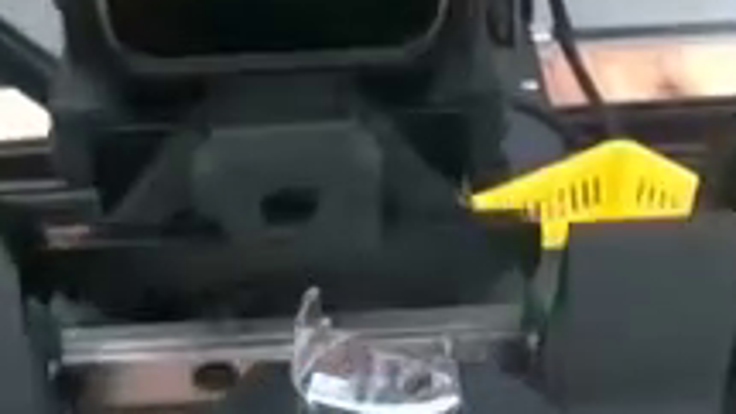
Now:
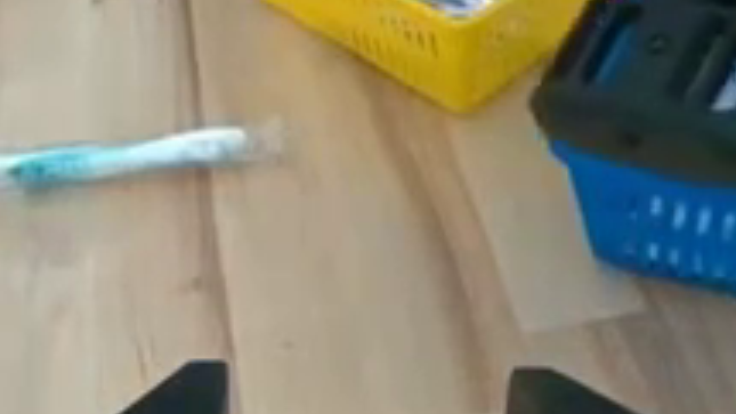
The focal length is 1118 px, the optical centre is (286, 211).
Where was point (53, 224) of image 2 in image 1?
out of view
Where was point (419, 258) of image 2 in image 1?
out of view
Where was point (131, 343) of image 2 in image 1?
out of view
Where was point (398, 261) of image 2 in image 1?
out of view
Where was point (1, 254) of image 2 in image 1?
out of view
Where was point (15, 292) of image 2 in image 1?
out of view
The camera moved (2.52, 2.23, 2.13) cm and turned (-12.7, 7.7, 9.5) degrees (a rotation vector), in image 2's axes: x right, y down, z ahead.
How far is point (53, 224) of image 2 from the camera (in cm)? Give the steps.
In image 1: out of view, so can't triangulate
Estimated depth ≈ 41.7 cm
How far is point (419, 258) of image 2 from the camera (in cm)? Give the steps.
In image 1: out of view, so can't triangulate
Estimated depth ≈ 38.1 cm
